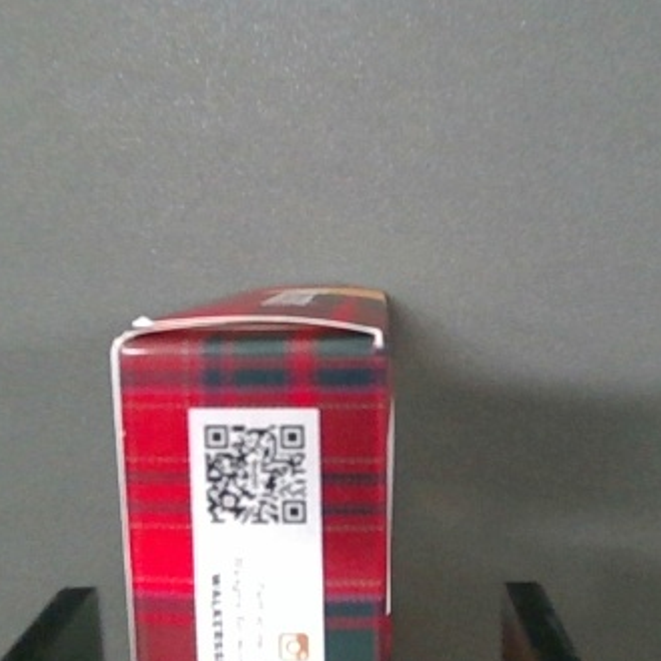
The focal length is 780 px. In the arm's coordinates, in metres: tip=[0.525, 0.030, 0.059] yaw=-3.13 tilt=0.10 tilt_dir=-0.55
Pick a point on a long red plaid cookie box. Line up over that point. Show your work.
Long red plaid cookie box: pixel (251, 395)
Going straight down, the gripper lands at: (294, 595)
Offset right in the image ≈ 0.003 m
Offset up in the image ≈ 0.051 m
Image right, in the arm's axes = (cos(yaw), sin(yaw)) = (cos(-3.13), sin(-3.13)) = (-1.000, -0.012)
Image up, in the arm's axes = (-sin(yaw), cos(yaw)) = (0.012, -1.000)
Move = offset right · image right + offset up · image up = 0.003 · (-1.000, -0.012) + 0.051 · (0.012, -1.000) = (-0.002, -0.051) m
Target = tip + move = (0.525, 0.030) + (-0.002, -0.051) = (0.523, -0.021) m
Length of the move = √((-0.002)² + (-0.051)²) = 0.051 m
Lined up before the move (within 0.02 m)? 0.051 ≥ 0.02, so no
